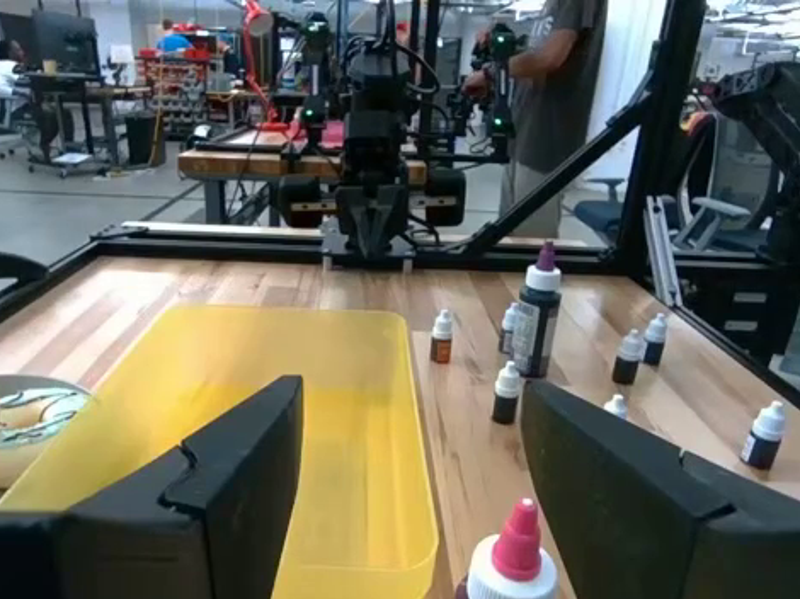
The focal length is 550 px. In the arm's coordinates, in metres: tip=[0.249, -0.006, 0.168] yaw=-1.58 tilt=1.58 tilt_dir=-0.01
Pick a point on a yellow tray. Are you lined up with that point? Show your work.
Yellow tray: pixel (319, 424)
Where the gripper would land, going straight down: below the picture
Error right in the picture: about -0.046 m
Error up in the picture: about 0.249 m
Picture right, in the arm's axes = (cos(yaw), sin(yaw)) = (cos(-1.58), sin(-1.58)) = (-0.009, -1.000)
Picture up, in the arm's axes = (-sin(yaw), cos(yaw)) = (1.000, -0.009)
Move = error right * picture right + error up * picture up = -0.046 * (-0.009, -1.000) + 0.249 * (1.000, -0.009) = (0.249, 0.044) m
Target = tip + move = (0.249, -0.006) + (0.249, 0.044) = (0.498, 0.038) m
Distance to move = sqrt(0.249^2 + 0.044^2) = 0.253 m
Lined up (within 0.02 m)? 0.253 >= 0.02, so no
